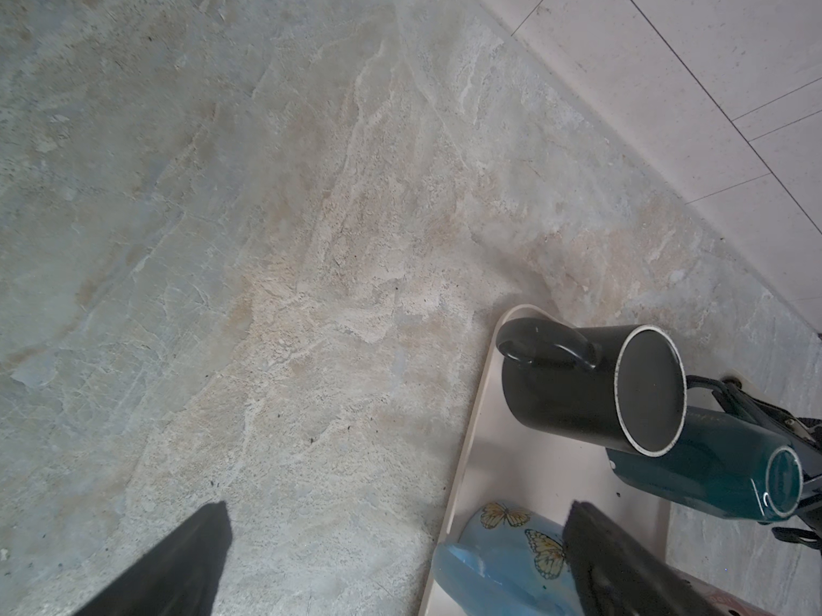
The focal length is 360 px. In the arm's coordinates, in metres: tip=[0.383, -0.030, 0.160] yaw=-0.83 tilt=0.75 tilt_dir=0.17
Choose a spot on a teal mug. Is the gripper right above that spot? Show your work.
Teal mug: pixel (709, 474)
Where the gripper would land: (286, 433)
Offset right in the image: about 0.308 m
Offset up in the image: about -0.040 m
Image right, in the arm's axes = (cos(yaw), sin(yaw)) = (cos(-0.83), sin(-0.83)) = (0.675, -0.738)
Image up, in the arm's axes = (-sin(yaw), cos(yaw)) = (0.738, 0.675)
Move = offset right * image right + offset up * image up = 0.308 * (0.675, -0.738) + (-0.040) * (0.738, 0.675) = (0.178, -0.254) m
Goal = tip + move = (0.383, -0.030) + (0.178, -0.254) = (0.561, -0.284) m
Length of the move = sqrt(0.178^2 + (-0.254)^2) = 0.310 m
Lined up (within 0.02 m)? 0.310 >= 0.02, so no
